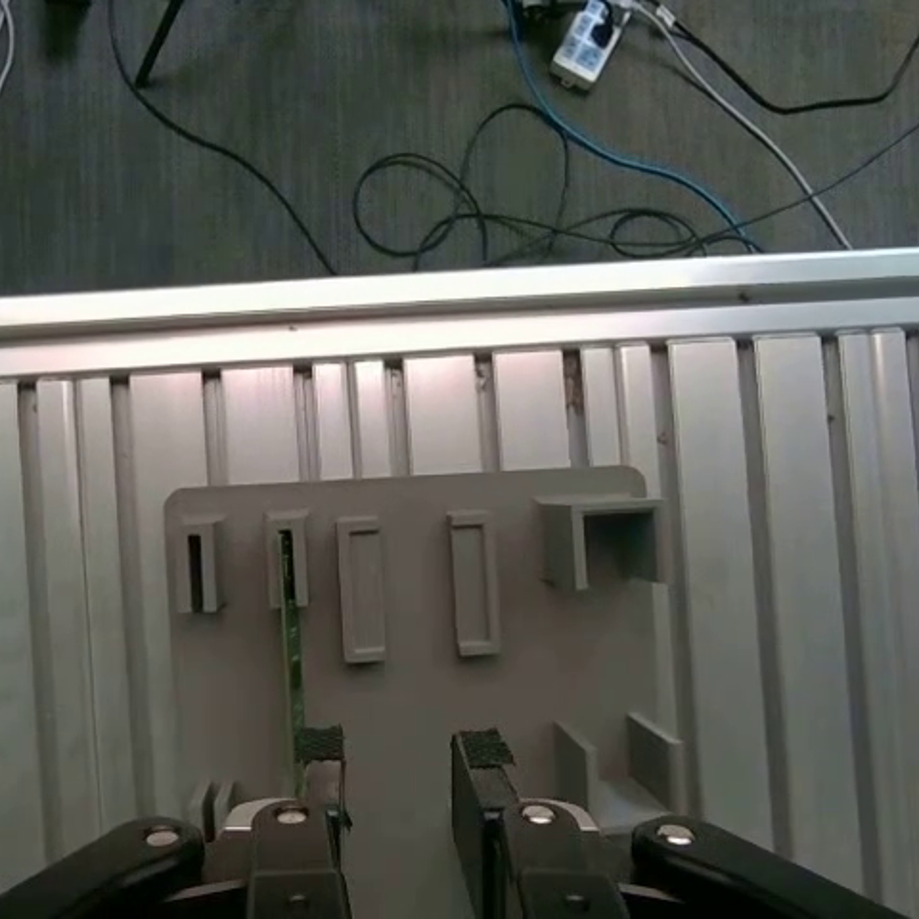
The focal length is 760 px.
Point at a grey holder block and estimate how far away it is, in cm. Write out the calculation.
Location: (598, 540)
Opposite edges: (544, 543), (657, 543)
Size in the image = 657 - 544 = 113 px
Real size ≈ 4.4 cm
Depth = focal length * real size / size in the image = 760 * 4.4 / 113 = 29.6 cm
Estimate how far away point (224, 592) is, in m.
0.32
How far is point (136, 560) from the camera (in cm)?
32.8
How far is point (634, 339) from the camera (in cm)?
33.9
